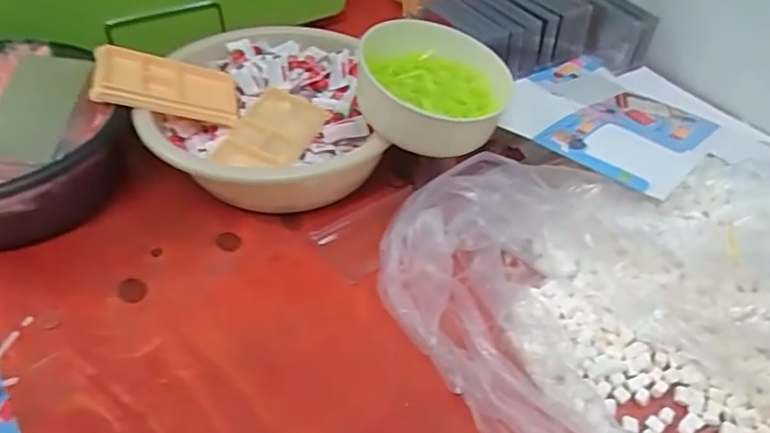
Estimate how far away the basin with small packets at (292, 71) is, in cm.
63.5
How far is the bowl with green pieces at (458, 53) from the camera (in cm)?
57.0
